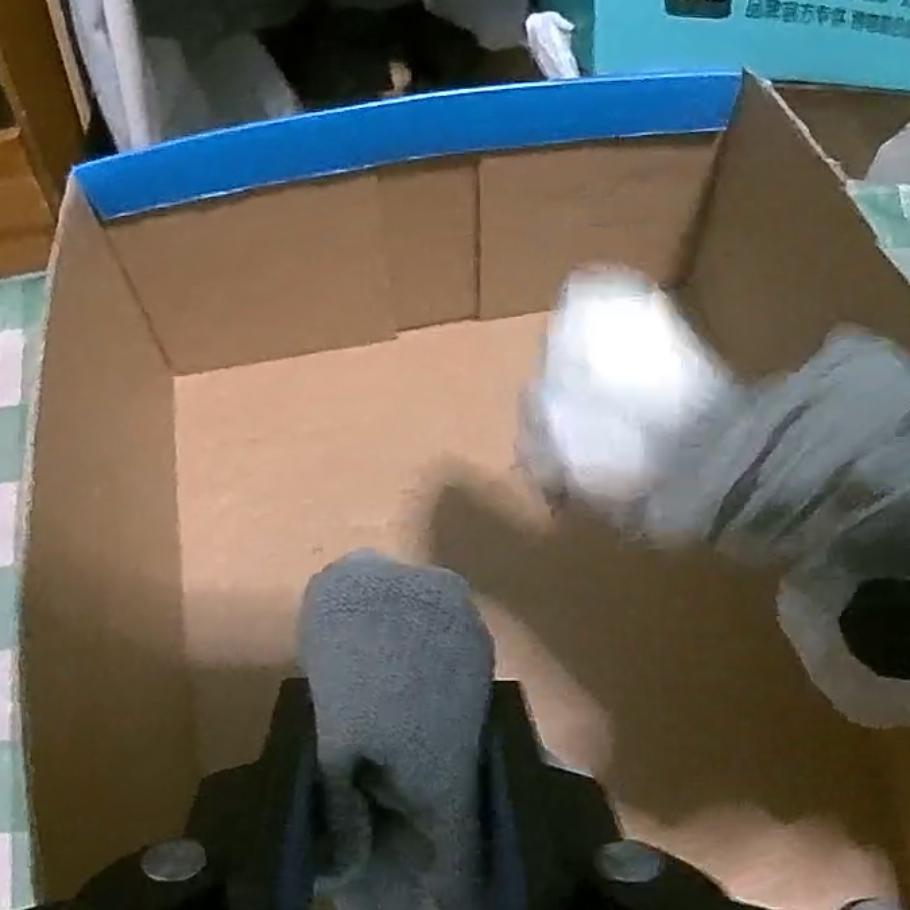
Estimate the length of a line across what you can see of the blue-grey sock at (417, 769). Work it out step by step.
Physical size: about 2.0 cm
Opposite edges: (320, 771), (481, 769)
Apparent size = sqrt((481 - 320)^2 + (771 - 769)^2) = 161 px
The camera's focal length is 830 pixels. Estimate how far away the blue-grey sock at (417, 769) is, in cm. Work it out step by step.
Distance = focal length * physical size / apparent size = 830 * 2.0 / 161 = 10.3 cm
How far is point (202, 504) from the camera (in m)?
0.295
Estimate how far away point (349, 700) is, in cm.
10.1
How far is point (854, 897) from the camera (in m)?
0.211
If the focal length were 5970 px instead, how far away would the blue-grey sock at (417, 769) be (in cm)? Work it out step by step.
Distance = focal length * physical size / apparent size = 5970 * 2.0 / 161 = 74.2 cm
